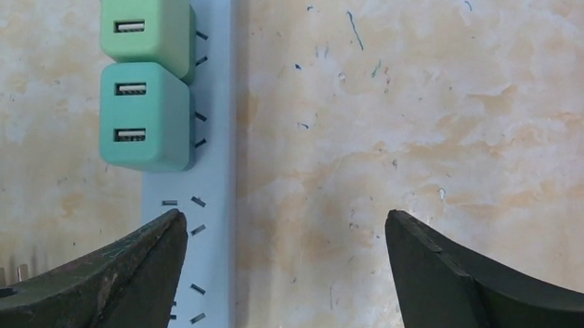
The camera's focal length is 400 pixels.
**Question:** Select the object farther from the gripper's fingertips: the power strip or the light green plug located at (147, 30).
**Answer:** light green plug

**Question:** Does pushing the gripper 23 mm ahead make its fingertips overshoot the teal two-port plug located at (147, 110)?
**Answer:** no

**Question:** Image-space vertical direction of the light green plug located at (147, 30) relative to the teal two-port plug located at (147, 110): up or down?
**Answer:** up

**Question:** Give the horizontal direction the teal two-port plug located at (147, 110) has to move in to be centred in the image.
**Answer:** right

